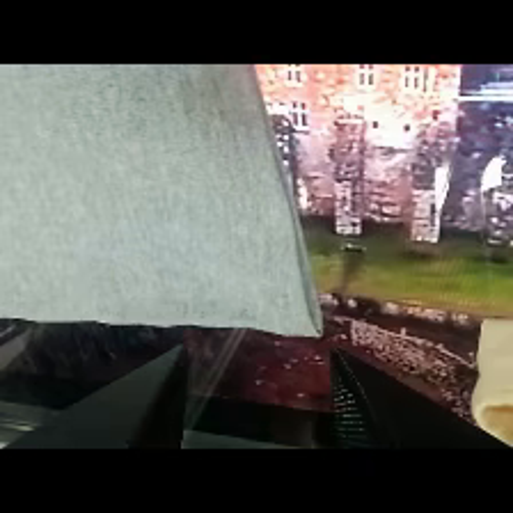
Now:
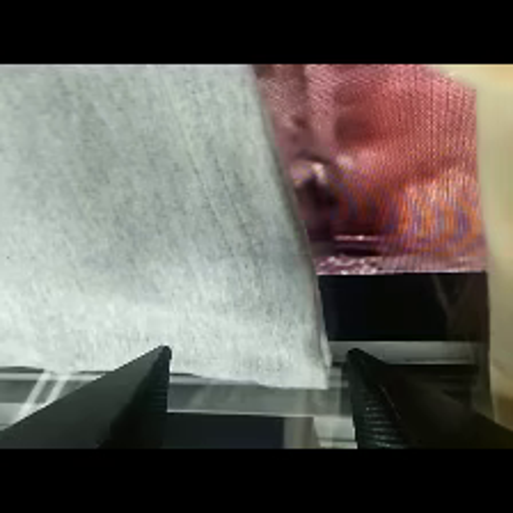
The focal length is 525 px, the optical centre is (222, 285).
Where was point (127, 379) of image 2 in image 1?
on the gripper
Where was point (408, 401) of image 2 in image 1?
on the gripper
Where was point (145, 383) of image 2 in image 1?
on the gripper
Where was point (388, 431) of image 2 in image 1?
on the gripper
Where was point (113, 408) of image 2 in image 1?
on the gripper
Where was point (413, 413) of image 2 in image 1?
on the gripper
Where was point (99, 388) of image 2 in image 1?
on the gripper
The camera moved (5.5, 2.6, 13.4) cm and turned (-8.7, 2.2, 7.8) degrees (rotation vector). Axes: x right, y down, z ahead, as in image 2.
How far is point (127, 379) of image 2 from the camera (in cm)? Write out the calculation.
Same point in image 1: it moves with the camera, so can't triangulate
Depth by eye ≈ 13.7 cm
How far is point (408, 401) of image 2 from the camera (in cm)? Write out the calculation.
Same point in image 1: it moves with the camera, so can't triangulate
Depth by eye ≈ 12.4 cm
